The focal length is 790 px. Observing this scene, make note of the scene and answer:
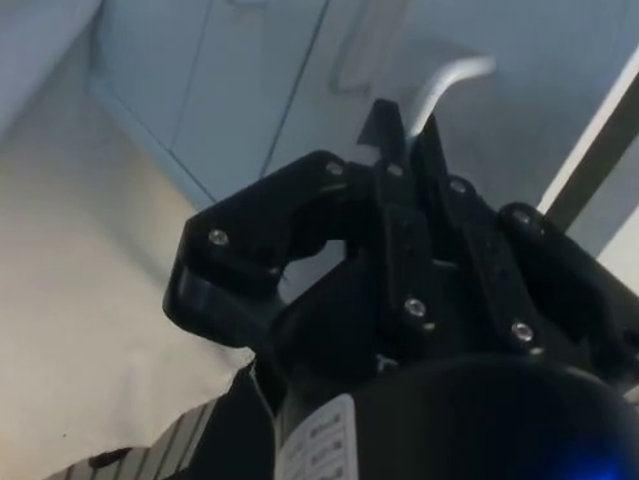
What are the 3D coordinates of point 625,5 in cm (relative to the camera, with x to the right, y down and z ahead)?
(9.0, -6.9, 24.0)

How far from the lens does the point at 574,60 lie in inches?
9.79

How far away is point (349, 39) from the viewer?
348 mm

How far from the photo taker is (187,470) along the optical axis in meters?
1.153

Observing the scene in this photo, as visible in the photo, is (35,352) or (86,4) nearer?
(86,4)

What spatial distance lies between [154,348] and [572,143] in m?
0.666

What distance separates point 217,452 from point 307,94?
0.870 meters

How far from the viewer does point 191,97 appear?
459 millimetres

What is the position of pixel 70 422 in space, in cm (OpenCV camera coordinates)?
(-26.6, 19.5, 83.5)

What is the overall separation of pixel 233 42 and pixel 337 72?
84mm

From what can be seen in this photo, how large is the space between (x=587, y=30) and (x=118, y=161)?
16.72 inches

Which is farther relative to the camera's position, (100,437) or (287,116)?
(100,437)

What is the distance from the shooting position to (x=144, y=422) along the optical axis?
92.3cm

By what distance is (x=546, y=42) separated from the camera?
25.4cm

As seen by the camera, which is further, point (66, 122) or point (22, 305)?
point (22, 305)

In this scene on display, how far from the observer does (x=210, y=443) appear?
44.88 inches

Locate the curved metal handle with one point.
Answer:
(454, 72)

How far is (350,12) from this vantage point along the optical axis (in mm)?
348
